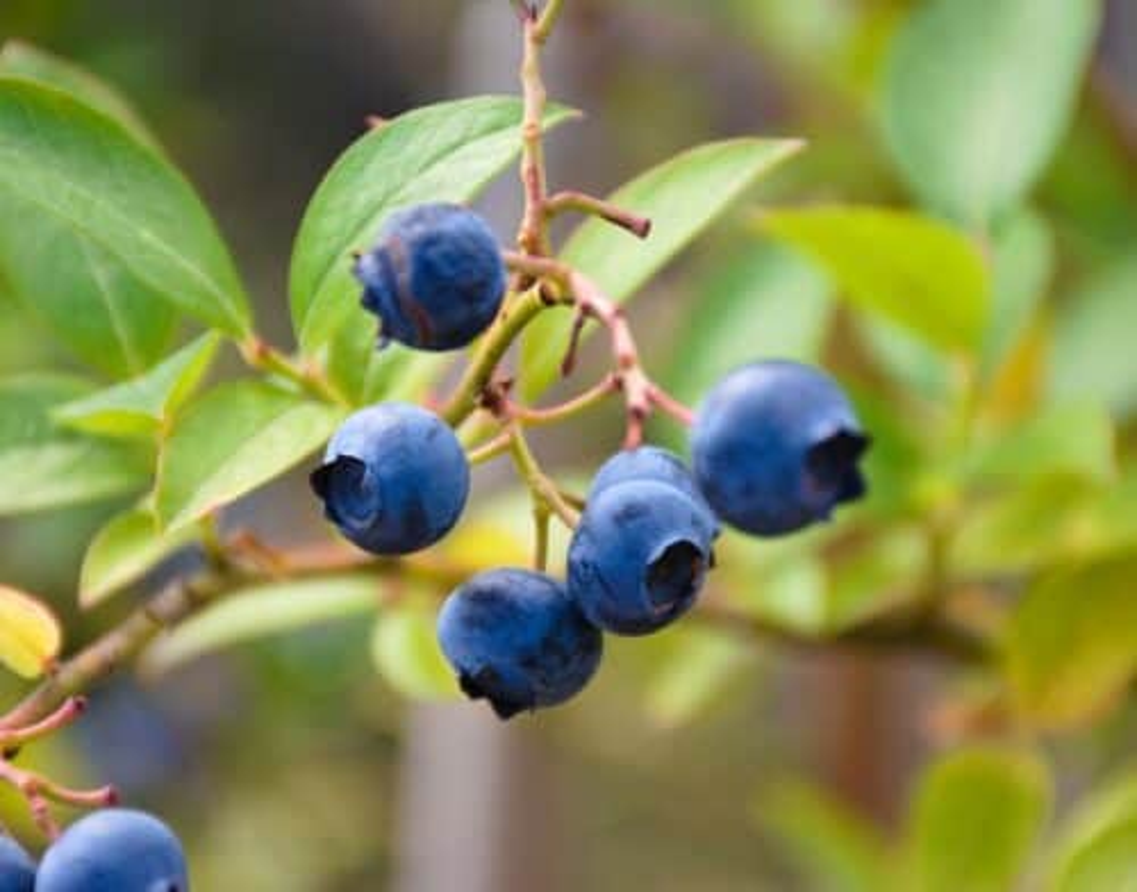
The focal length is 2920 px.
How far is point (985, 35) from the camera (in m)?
0.356
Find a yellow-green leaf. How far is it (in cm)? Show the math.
Position in the image: (897, 267)
Endpoints: (762, 215), (985, 312)
Apparent span = sqrt((985 - 762)**2 + (312 - 215)**2) = 243 px
Actual span ~ 2.6 cm
Depth = focal length * actual span / apparent span = 2920 * 2.6 / 243 = 31.2 cm
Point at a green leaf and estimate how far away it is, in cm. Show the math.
Position in the image: (389, 187)
Endpoints: (292, 292), (501, 96)
Apparent span = sqrt((501 - 292)**2 + (292 - 96)**2) = 287 px
Actual span ~ 2.4 cm
Depth = focal length * actual span / apparent span = 2920 * 2.4 / 287 = 24.4 cm
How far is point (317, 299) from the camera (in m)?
0.255
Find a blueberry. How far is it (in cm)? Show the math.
Position in the image: (776, 447)
Endpoints: (703, 490), (851, 406)
Apparent span = sqrt((851 - 703)**2 + (490 - 406)**2) = 170 px
Actual span ~ 1.4 cm
Depth = focal length * actual span / apparent span = 2920 * 1.4 / 170 = 24.0 cm
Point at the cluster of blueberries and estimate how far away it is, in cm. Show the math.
Position in the image: (626, 510)
Endpoints: (353, 415), (826, 515)
Apparent span = sqrt((826 - 353)**2 + (515 - 415)**2) = 483 px
Actual span ~ 3.8 cm
Depth = focal length * actual span / apparent span = 2920 * 3.8 / 483 = 23.0 cm
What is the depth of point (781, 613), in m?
0.339
